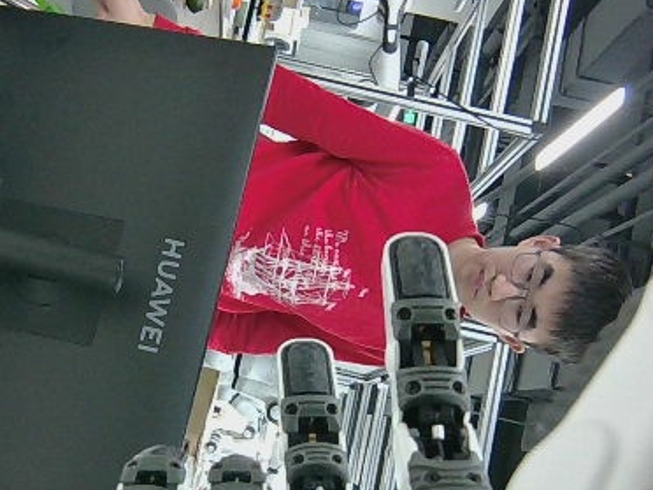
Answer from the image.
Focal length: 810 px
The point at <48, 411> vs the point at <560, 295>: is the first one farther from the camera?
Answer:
nope
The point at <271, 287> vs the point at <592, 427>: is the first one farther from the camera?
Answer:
yep
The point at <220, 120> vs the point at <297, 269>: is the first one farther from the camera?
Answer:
nope
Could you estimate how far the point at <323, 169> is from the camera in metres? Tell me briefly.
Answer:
Around 1.49m.
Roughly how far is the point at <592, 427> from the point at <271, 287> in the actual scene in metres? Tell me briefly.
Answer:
Roughly 1.38m.
